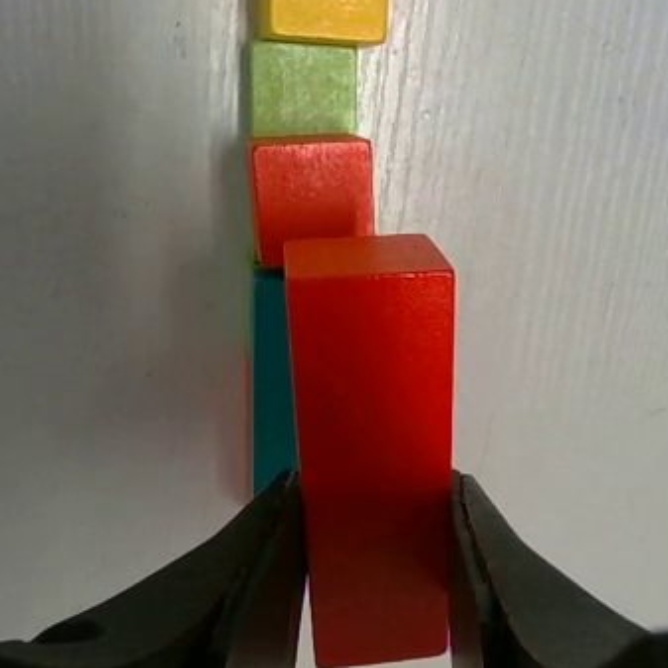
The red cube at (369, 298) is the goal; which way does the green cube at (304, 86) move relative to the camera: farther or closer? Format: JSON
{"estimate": "closer"}
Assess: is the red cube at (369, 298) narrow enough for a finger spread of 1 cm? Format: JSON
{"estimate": false}
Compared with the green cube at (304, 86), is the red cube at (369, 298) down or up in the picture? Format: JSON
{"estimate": "down"}
